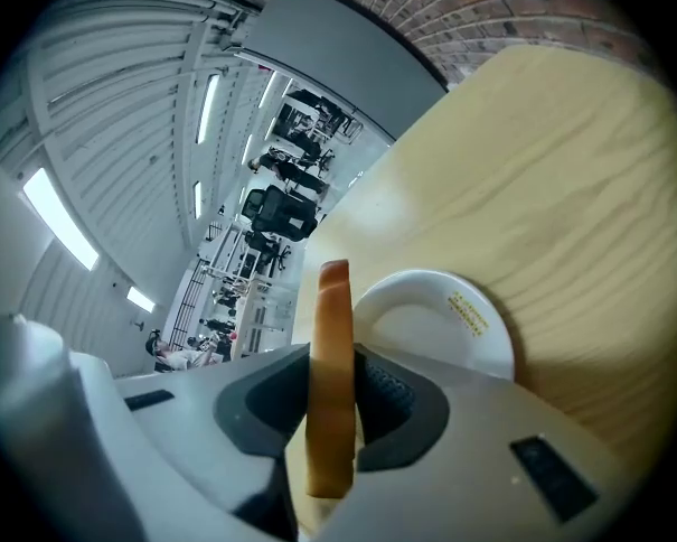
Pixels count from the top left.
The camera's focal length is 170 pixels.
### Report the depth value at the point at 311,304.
315 mm.

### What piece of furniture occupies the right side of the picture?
Table

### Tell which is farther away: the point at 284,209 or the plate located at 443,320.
The point at 284,209.

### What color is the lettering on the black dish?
White

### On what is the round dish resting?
The round dish is resting on a wooden table.

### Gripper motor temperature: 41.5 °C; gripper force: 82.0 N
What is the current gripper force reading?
82.0 N

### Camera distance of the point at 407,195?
193 mm.

